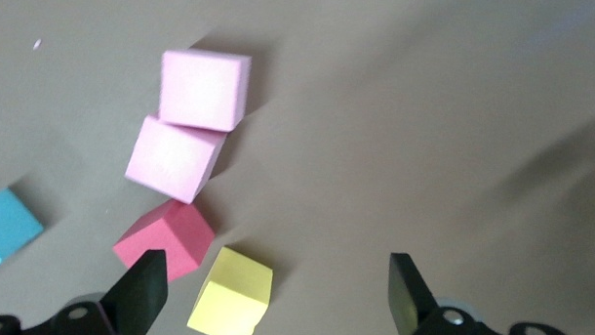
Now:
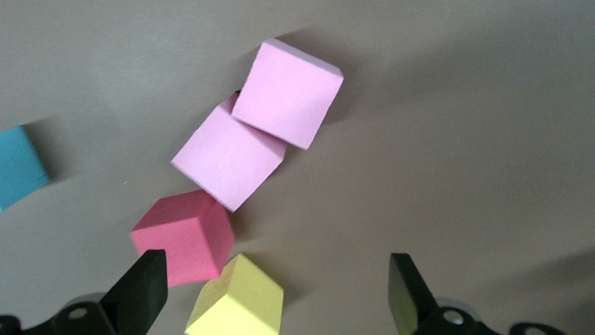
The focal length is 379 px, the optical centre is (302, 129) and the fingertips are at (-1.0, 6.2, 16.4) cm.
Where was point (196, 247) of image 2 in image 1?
[170, 245]
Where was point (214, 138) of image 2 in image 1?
[152, 144]
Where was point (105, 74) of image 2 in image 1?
[62, 122]
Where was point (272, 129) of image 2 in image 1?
[196, 122]
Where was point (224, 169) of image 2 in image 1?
[170, 168]
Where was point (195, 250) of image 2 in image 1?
[170, 248]
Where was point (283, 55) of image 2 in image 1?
[184, 57]
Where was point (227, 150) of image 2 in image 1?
[167, 151]
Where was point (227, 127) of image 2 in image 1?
[160, 131]
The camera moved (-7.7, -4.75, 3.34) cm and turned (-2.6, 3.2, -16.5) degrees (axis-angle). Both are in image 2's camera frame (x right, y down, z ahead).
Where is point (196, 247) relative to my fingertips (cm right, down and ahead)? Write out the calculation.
Match in image 1: (170, 245)
Lens distortion: small
Corrected for the turn = (170, 245) rotated by (2.6, -3.2, 16.5) degrees = (122, 184)
Disparity in x = 122 - 196 = -74 px
Pixels from centre = 122 - 302 = -180 px
Depth = (focal length * move right - pixels from centre * move ahead) / disparity = (379 * (-7.7) - (-180) * 3.34) / (-74) = (-2918.3 - (-601.2)) / (-74) = -2317.1 / (-74) = 31.3 cm
Right of the camera = (x - centre x) * depth / focal length = (196 - 302) * 31.3 / 379 = -8.8 cm
Down from the camera = (y - centre y) * depth / focal length = (247 - 129) * 31.3 / 379 = 9.7 cm
From the fingertips = (right, down, depth) - fingertips = (-8.8, 9.7, 31.3) - (-1.0, 6.2, 16.4) = (-7.8, 3.5, 14.9) cm
Between the fingers? no
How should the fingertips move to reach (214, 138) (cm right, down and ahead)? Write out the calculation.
Match in image 1: (152, 144)
Lens distortion: small
Corrected for the turn = (152, 144) rotated by (2.6, -3.2, 16.5) degrees = (131, 80)
Disparity in x = 131 - 214 = -83 px
Pixels from centre = 131 - 302 = -171 px
Depth = (focal length * move right - pixels from centre * move ahead) / disparity = (379 * (-7.7) - (-171) * 3.34) / (-83) = (-2918.3 - (-571.14)) / (-83) = -2347.16 / (-83) = 28.3 cm
Right of the camera = (x - centre x) * depth / focal length = (214 - 302) * 28.3 / 379 = -6.6 cm
Down from the camera = (y - centre y) * depth / focal length = (138 - 129) * 28.3 / 379 = 0.7 cm
From the fingertips = (right, down, depth) - fingertips = (-6.6, 0.7, 28.3) - (-1.0, 6.2, 16.4) = (-5.6, -5.5, 11.9) cm
Between the fingers? no
